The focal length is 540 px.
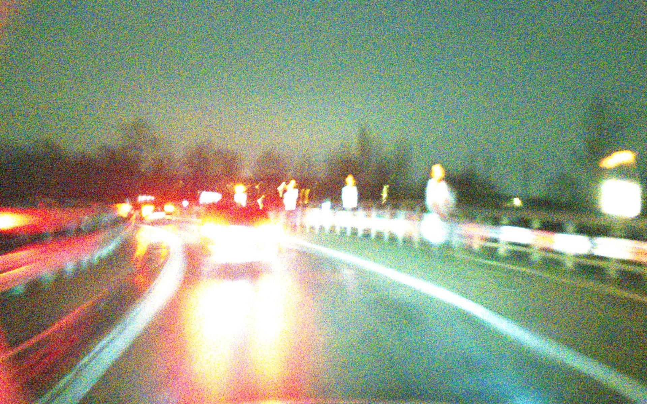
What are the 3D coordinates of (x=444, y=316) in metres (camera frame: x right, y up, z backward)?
(1.64, -1.59, -7.70)

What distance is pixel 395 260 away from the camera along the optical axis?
14.6 m

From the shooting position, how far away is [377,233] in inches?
865

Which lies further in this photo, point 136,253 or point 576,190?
point 136,253

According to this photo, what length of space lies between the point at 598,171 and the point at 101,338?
8.76 meters

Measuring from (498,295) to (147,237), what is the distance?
80.8 ft

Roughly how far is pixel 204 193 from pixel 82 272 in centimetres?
3576

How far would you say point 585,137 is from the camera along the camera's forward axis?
10.2m

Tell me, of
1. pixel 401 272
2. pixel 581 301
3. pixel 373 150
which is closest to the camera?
pixel 581 301

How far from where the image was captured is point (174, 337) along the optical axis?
6654 mm

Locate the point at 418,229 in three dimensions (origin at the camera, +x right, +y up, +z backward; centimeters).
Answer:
(301, -100, -1831)

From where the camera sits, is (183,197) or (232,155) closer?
(232,155)

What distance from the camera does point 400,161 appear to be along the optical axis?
1804 cm

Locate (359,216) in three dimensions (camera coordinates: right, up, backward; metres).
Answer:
(1.42, -0.81, -25.40)

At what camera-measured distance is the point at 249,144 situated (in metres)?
39.6

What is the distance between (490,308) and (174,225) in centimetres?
2552

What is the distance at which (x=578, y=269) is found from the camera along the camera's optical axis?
1051 cm

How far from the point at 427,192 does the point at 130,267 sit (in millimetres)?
9555

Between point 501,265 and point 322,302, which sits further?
point 501,265

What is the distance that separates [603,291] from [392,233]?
36.6 ft

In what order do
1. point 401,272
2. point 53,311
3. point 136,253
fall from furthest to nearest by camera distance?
point 136,253 → point 401,272 → point 53,311

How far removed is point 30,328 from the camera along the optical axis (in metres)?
6.56

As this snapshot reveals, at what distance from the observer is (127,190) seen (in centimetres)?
5476
